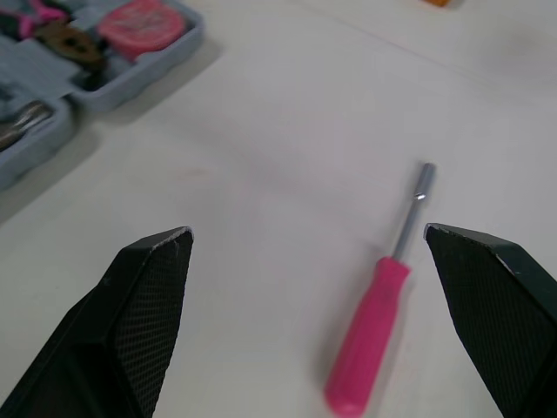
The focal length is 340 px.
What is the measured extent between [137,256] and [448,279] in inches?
3.08

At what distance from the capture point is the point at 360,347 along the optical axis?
0.543 feet

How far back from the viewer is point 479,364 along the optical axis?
0.07 m

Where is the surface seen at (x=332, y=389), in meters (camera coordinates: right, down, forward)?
(0.025, 0.083, 0.155)

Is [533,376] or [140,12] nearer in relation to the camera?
[533,376]

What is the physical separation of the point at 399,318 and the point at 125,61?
0.25m

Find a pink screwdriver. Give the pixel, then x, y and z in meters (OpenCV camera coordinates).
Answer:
(376, 326), at (0.050, 0.060, 0.172)

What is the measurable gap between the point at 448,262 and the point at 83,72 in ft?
0.84

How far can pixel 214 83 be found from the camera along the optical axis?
0.829ft

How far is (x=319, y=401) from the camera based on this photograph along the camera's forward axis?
0.17m

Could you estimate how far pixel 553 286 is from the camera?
6.3 cm

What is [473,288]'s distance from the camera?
0.08 m

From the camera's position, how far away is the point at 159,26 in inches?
9.72

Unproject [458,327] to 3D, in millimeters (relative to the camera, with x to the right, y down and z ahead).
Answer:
(45, 29, 84)

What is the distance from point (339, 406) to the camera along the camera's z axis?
15.2 centimetres

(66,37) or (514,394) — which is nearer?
(514,394)

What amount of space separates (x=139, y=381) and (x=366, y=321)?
132 millimetres

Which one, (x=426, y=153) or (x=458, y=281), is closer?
(x=458, y=281)
